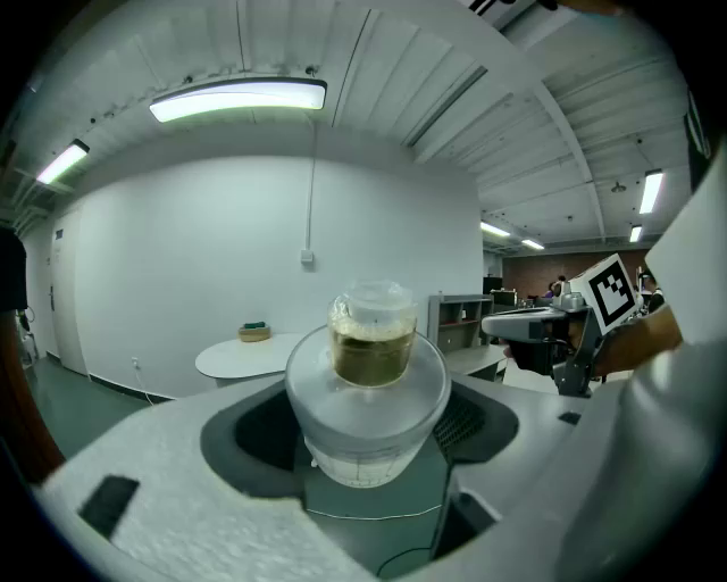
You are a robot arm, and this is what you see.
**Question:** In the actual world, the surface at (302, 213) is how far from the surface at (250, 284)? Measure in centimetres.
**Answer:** approx 66.5cm

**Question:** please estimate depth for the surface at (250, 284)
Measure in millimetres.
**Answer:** The camera is 1118mm from the surface at (250, 284).

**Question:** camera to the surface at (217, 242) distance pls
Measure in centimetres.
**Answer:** Its depth is about 102.1cm.

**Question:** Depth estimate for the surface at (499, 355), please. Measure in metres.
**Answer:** The depth is 1.429m.

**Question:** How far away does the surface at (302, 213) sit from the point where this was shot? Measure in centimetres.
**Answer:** That's 121.1cm.

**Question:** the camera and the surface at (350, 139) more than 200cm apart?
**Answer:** No

